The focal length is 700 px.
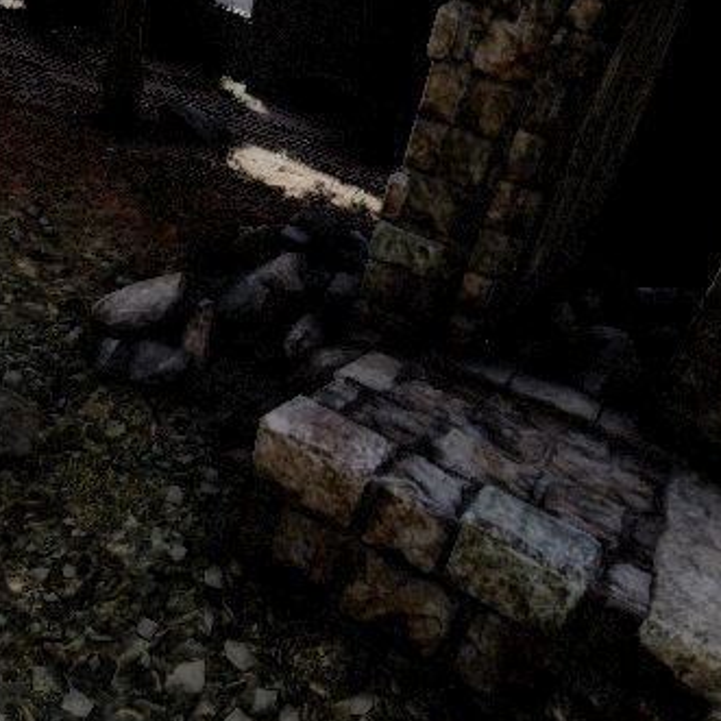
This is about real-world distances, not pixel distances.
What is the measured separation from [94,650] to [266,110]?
53.2ft

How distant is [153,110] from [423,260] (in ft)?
29.1

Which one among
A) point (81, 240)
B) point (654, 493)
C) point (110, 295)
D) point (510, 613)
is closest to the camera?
point (510, 613)

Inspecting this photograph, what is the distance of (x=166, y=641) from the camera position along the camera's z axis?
443 cm

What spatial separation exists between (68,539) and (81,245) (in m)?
4.08

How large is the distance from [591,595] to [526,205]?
10.8ft

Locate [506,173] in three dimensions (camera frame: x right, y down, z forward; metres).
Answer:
(1.15, -1.46, 5.81)

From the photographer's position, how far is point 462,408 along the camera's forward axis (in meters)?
5.72

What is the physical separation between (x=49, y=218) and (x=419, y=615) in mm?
6307

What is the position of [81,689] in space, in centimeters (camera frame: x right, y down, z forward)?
(-172, 203, 403)

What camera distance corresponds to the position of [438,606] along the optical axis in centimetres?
442

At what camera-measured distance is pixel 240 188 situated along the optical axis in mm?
10186

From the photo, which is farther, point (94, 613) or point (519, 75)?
point (519, 75)

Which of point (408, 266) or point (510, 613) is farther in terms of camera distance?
point (408, 266)

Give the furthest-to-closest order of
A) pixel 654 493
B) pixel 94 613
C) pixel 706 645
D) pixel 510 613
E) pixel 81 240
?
pixel 81 240
pixel 654 493
pixel 94 613
pixel 510 613
pixel 706 645

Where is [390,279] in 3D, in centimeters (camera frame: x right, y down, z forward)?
(26, -71, 652)

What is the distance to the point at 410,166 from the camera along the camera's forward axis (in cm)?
619

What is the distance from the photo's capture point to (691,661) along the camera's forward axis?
3761 millimetres

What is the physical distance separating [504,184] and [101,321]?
12.9 feet

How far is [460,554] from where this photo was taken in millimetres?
4225

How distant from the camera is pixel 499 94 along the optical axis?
5757 millimetres

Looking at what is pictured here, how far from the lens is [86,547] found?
190 inches

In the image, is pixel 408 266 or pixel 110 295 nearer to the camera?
pixel 408 266
